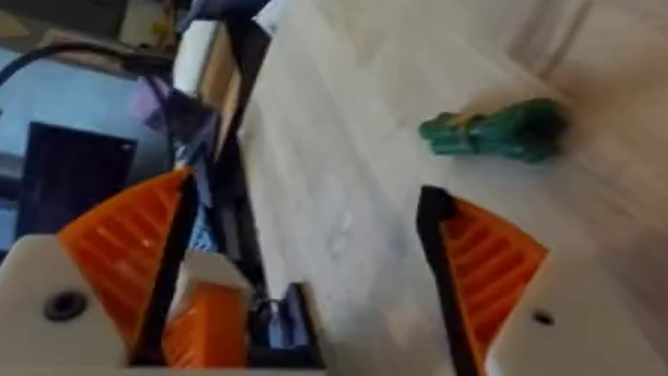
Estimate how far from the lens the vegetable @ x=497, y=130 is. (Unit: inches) The vegetable @ x=497, y=130 sits about 11.5 in away.
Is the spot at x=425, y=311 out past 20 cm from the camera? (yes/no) Yes.
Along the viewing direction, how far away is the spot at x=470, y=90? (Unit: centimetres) Approximately 36.5 cm.
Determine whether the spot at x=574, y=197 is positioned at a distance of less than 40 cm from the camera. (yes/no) Yes.
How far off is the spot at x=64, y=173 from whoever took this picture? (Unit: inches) It's about 70.9 in away.
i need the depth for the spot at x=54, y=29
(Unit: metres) 3.072 m, roughly.
